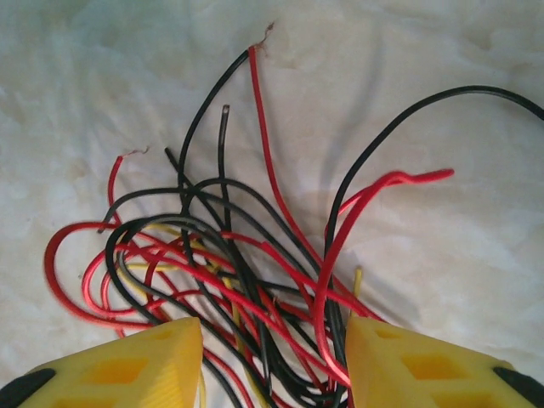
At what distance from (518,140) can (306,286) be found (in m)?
0.12

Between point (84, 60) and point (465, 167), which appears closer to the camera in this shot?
point (465, 167)

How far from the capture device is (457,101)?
0.15m

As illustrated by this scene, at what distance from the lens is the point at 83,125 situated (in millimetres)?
204

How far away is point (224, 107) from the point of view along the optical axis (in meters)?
0.17

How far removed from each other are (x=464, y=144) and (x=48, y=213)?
0.807ft

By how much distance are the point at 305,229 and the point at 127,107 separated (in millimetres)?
125

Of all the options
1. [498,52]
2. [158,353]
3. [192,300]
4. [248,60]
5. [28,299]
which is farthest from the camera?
[28,299]

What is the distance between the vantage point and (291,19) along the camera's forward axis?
6.51 inches

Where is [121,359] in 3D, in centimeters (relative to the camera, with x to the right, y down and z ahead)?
(-3.2, 3.2, 6.9)

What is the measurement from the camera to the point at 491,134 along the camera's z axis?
0.486ft

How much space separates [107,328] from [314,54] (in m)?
0.21

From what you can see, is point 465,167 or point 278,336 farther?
point 278,336

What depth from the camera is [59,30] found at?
0.20 metres

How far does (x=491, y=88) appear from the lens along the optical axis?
0.14 m

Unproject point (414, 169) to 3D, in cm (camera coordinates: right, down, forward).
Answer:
(6.7, -1.8, 15.8)

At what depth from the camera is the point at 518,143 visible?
14.6 cm
